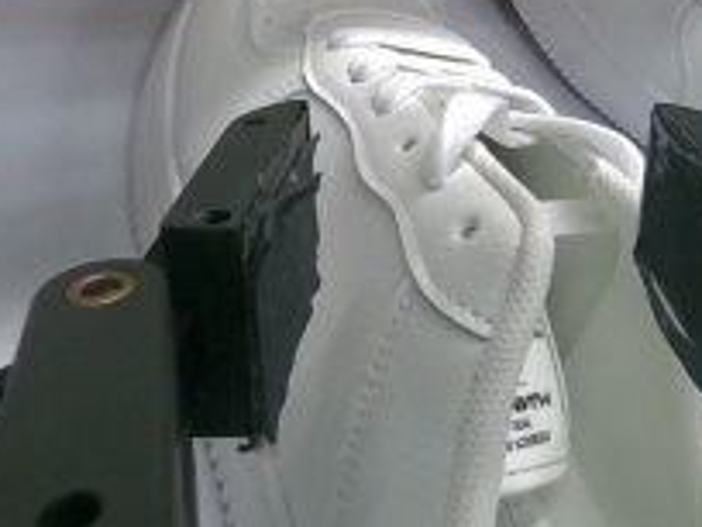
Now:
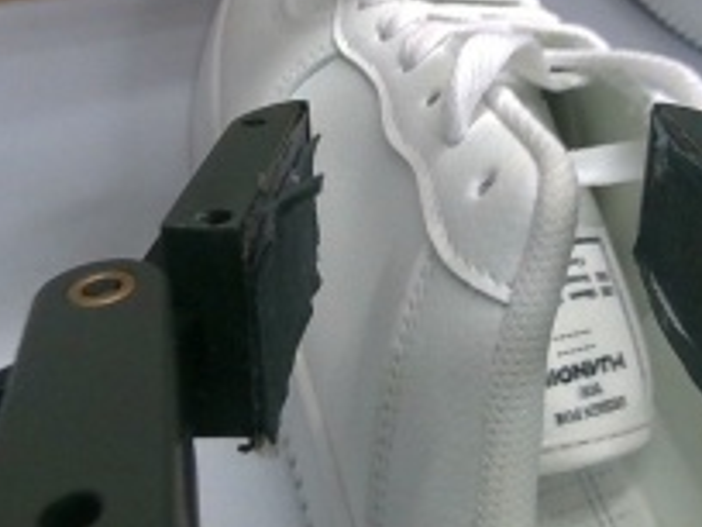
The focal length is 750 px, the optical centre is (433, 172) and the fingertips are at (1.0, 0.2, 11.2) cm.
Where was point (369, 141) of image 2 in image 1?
[342, 177]
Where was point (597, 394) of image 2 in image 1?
[526, 428]
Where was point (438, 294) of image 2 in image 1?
[417, 327]
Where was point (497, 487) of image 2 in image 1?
[467, 505]
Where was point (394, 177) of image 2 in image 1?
[370, 214]
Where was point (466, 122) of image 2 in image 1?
[446, 170]
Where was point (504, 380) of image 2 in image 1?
[480, 408]
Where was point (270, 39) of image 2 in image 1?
[234, 67]
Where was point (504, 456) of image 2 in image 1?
[475, 476]
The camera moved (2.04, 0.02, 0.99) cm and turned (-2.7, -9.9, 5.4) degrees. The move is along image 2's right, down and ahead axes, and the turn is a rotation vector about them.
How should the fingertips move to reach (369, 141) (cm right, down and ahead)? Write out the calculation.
In image 1: (342, 177)
Lens distortion: small
With the camera's turn undone = (342, 177) rotated by (2.7, 9.9, -5.4) degrees = (471, 144)
Disparity in x = 471 - 369 = 102 px
Pixels from centre = 471 - 433 = 38 px
Depth = (focal length × move right - pixels from centre × move ahead) / disparity = (750 × 2.04 - 38 × 0.99) / 102 = (1530 - 37.62) / 102 = 1492.38 / 102 = 14.6 cm
Right of the camera = (x - centre x) × depth / focal length = (369 - 433) × 14.6 / 750 = -1.2 cm
Down from the camera = (y - centre y) × depth / focal length = (141 - 172) × 14.6 / 750 = -0.6 cm
From the fingertips = (right, down, depth) - fingertips = (-1.2, -0.6, 14.6) - (1.0, 0.2, 11.2) = (-2.2, -0.8, 3.4) cm
Between the fingers? no
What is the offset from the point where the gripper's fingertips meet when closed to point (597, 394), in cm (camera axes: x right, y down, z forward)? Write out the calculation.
In image 1: (526, 428)
Lens distortion: small
With the camera's turn undone = (526, 428) rotated by (2.7, 9.9, -5.4) degrees = (682, 382)
Disparity in x = 682 - 597 = 85 px
Pixels from centre = 682 - 433 = 249 px
Depth = (focal length × move right - pixels from centre × move ahead) / disparity = (750 × 2.04 - 249 × 0.99) / 85 = (1530 - 246.51) / 85 = 1283.49 / 85 = 15.1 cm
Right of the camera = (x - centre x) × depth / focal length = (597 - 433) × 15.1 / 750 = 3.3 cm
Down from the camera = (y - centre y) × depth / focal length = (394 - 172) × 15.1 / 750 = 4.5 cm
From the fingertips = (right, down, depth) - fingertips = (3.3, 4.5, 15.1) - (1.0, 0.2, 11.2) = (2.3, 4.3, 3.9) cm
Between the fingers? no
